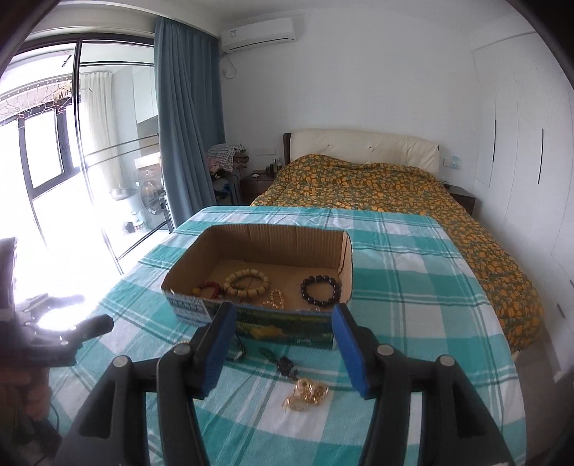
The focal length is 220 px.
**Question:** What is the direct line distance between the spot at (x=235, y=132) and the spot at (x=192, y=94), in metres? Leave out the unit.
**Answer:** 0.837

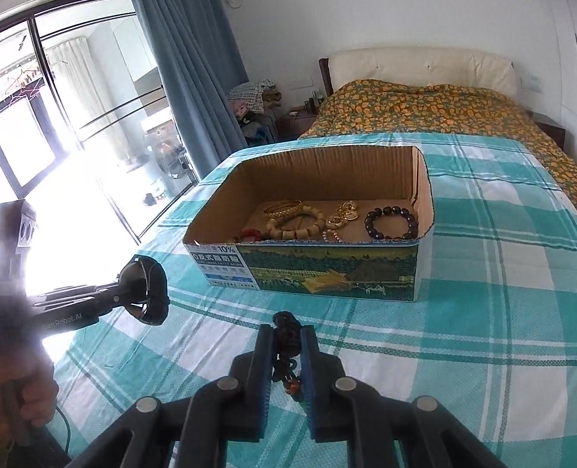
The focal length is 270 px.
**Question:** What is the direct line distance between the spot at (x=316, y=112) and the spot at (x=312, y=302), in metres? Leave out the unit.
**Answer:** 2.382

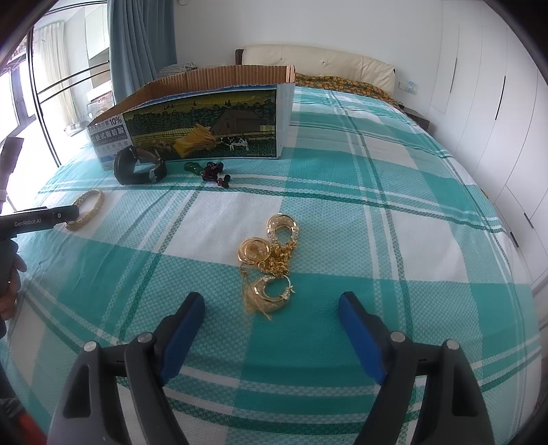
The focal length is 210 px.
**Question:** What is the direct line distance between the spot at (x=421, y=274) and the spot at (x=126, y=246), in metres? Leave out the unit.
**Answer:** 0.234

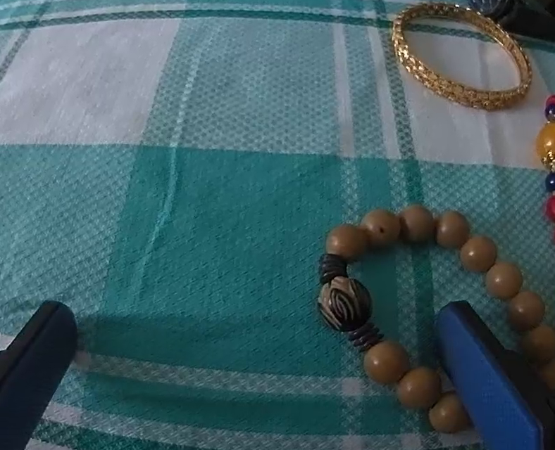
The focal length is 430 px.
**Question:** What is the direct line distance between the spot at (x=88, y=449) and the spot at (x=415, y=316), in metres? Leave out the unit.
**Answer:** 0.095

